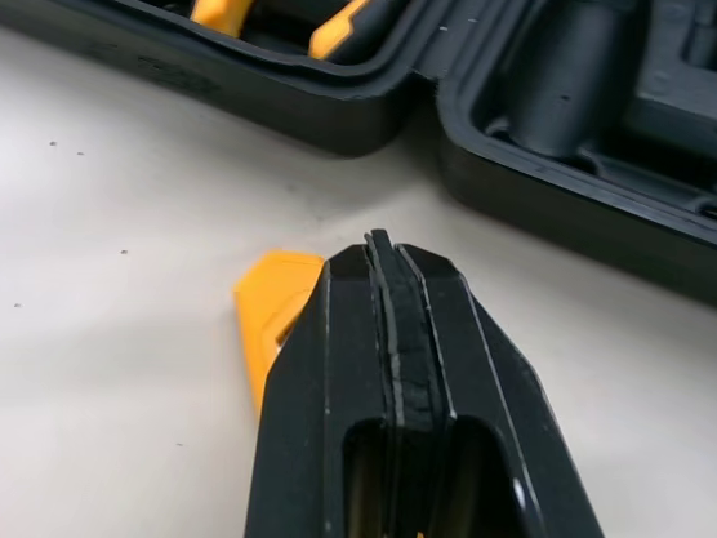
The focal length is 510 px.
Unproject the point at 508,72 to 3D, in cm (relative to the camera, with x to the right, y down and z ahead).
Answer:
(4.0, -5.2, 13.4)

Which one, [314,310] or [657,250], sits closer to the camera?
[314,310]

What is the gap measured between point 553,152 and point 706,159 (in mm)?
37

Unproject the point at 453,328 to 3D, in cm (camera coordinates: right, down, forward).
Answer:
(1.2, 0.8, 6.6)

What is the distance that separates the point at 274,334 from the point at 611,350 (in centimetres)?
7.7

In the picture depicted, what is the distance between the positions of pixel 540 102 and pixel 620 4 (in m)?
0.047

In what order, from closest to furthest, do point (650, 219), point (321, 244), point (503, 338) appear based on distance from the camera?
point (503, 338) → point (650, 219) → point (321, 244)

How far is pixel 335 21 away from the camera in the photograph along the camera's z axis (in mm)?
139

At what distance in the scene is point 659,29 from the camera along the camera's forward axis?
133 millimetres

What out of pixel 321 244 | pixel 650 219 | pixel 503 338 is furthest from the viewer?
pixel 321 244

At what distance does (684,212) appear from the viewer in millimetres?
104

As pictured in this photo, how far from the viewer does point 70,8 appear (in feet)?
0.486

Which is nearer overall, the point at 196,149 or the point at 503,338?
the point at 503,338

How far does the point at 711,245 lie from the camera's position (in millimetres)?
101

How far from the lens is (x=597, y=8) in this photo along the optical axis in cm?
14.0

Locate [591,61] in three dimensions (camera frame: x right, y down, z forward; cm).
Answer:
(6.1, -5.5, 13.2)

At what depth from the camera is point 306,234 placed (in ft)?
0.445

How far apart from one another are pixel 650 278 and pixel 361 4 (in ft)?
0.340

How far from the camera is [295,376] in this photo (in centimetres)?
6.2

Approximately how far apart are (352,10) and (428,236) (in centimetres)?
6.6

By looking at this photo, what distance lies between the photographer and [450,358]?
0.062 m

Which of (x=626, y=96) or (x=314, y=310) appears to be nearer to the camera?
(x=314, y=310)

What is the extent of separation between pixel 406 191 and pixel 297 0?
6.8cm
